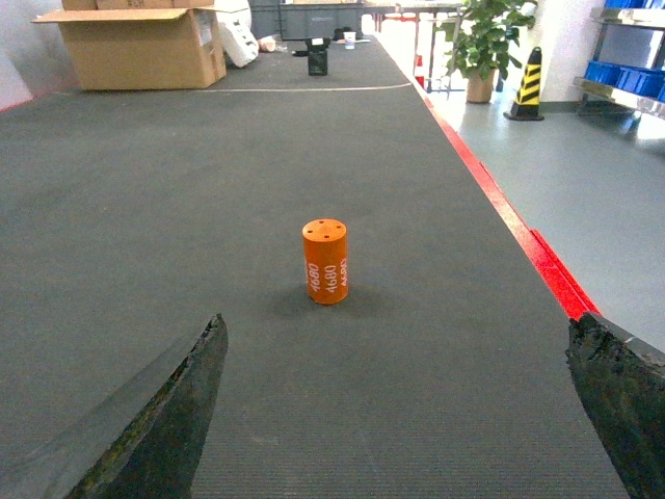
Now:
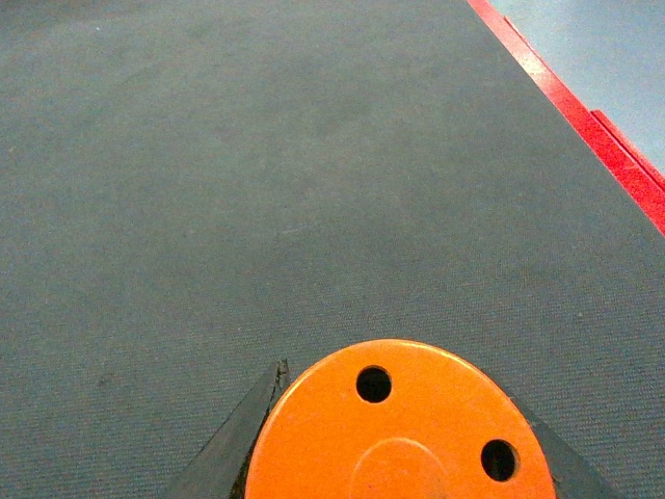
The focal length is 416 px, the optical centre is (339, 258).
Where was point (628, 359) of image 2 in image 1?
[527, 377]
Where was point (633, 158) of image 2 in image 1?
[553, 261]
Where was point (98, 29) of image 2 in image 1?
[175, 134]
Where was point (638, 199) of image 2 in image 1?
[552, 286]
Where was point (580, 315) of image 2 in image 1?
[500, 349]
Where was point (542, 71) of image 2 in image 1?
[499, 200]
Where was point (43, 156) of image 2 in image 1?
[127, 215]
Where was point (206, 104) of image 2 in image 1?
[253, 194]
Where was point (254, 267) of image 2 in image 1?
[280, 301]
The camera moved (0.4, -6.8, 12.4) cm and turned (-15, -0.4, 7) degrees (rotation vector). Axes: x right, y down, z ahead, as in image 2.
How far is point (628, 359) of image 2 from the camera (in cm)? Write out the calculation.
Same point in image 1: (527, 377)
Lens distortion: small
With the camera's turn undone = (527, 377) rotated by (15, 0.4, -7) degrees = (531, 242)
Parallax in y = 242 - 359 = -117 px
Pixels from centre = 242 - 258 = -16 px
Depth = (focal length · move down - pixels from centre · move ahead) / parallax = (416 · (-6.8) - (-16) · 12.4) / (-117) = (-2828.8 - (-198.4)) / (-117) = -2630.4 / (-117) = 22.5 cm
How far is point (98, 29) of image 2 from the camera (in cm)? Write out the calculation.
Same point in image 1: (175, 134)
Lens distortion: small
With the camera's turn undone = (175, 134) rotated by (15, 0.4, -7) degrees = (137, 28)
Parallax in x = 137 - 98 = 39 px
Pixels from centre = 137 - 339 = -202 px
Depth = (focal length · move right - pixels from centre · move ahead) / parallax = (416 · 0.4 - (-202) · 12.4) / 39 = (166.4 - (-2504.8)) / 39 = 2671.2 / 39 = 68.5 cm
